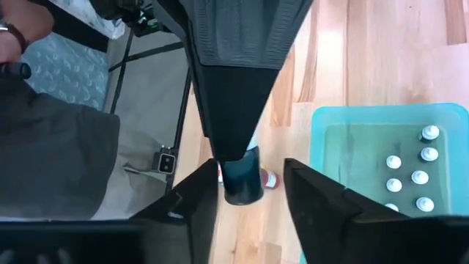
> up/down in my cam frame to face the white dropper cap at (393,183)
Answer in JSON.
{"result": "down"}
> Is the white dropper cap at (393,183) positioned to the left or right of the gripper in this frame? Answer in JSON.
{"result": "right"}
> Operator check: the tiny bottle at (430,131) left or right of TCP? Answer in JSON.
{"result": "right"}
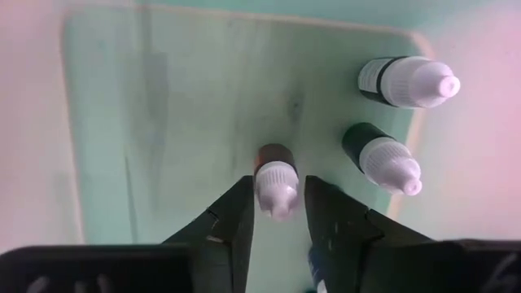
> up/down in my cam frame to face the tiny white-capped bottle at (404,81)
Answer in JSON.
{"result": "up"}
> Is the tiny white-capped bottle at (404,81) positioned to the left or right of the gripper in this frame? Answer in JSON.
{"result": "right"}
